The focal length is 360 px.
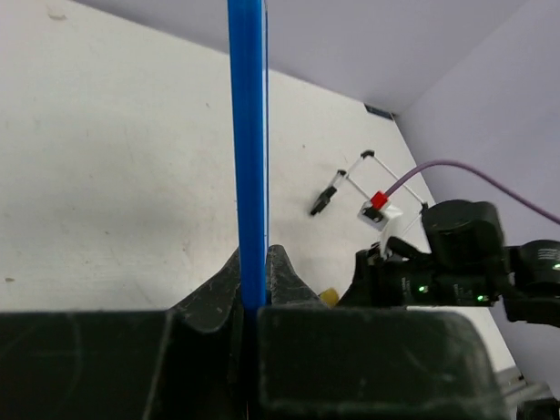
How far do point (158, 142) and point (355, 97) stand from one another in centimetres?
61.0

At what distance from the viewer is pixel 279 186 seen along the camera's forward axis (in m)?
0.627

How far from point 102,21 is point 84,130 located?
25.2 cm

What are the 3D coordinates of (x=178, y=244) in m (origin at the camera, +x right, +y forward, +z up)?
(-0.133, 0.465, -0.045)

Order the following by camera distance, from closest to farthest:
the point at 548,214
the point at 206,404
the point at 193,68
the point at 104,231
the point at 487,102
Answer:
the point at 206,404 → the point at 104,231 → the point at 193,68 → the point at 548,214 → the point at 487,102

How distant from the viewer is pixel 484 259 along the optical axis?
36.4 cm

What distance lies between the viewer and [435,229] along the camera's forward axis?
0.367 metres

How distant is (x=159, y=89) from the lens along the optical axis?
593 millimetres

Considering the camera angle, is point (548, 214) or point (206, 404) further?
point (548, 214)

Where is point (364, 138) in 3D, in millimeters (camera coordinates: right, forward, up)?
(207, 878, 174)

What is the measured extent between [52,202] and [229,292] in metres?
0.403

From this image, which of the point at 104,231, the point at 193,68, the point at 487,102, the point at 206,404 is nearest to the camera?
the point at 206,404

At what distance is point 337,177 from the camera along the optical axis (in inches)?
28.21

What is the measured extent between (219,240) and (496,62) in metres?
0.806

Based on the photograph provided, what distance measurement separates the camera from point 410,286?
41.5 centimetres

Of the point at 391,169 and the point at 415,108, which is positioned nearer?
the point at 391,169

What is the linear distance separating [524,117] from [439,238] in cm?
62.5

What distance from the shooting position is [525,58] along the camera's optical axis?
80.7cm

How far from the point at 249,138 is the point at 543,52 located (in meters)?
0.977

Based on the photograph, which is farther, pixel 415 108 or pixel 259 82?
pixel 415 108

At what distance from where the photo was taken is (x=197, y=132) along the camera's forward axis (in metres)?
0.588

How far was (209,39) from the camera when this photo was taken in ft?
2.351

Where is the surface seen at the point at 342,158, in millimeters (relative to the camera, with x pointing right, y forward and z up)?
(137, 780, 113)
